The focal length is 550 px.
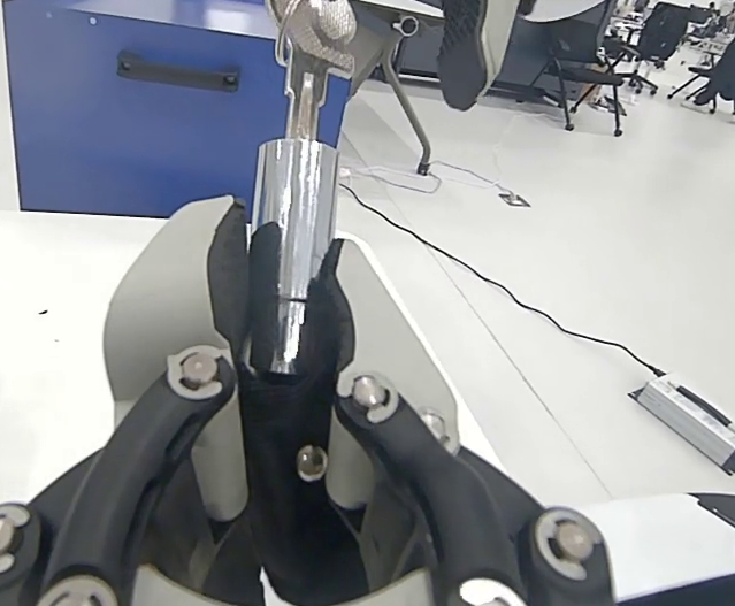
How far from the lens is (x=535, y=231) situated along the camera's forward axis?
96.86 inches

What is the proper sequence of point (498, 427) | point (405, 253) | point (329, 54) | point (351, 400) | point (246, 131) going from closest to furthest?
point (351, 400), point (329, 54), point (246, 131), point (498, 427), point (405, 253)

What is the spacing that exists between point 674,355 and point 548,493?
869 millimetres

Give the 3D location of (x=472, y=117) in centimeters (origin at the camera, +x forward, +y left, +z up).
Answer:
(387.5, -73.1, 129.2)

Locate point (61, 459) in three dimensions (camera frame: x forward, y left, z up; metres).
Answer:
(0.344, 0.200, -0.104)

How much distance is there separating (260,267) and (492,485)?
59 mm

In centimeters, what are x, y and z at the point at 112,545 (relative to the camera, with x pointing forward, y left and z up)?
(6.4, 3.1, -2.9)

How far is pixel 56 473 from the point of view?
0.335 metres

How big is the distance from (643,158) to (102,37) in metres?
3.979

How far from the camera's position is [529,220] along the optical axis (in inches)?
100.62

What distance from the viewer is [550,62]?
4.557 metres

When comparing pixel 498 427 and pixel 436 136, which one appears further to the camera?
pixel 436 136

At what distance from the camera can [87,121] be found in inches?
23.91

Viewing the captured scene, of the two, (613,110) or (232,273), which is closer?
(232,273)

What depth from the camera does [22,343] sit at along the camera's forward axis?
41.6 centimetres

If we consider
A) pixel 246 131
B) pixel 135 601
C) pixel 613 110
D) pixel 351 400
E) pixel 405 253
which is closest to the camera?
pixel 135 601

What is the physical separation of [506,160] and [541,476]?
7.519ft

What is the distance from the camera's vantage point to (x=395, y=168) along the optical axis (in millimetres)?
2739

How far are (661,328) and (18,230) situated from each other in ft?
6.613

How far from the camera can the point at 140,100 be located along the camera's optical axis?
0.605 metres

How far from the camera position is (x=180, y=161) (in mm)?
653

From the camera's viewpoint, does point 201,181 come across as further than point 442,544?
Yes

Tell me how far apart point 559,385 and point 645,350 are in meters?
0.446
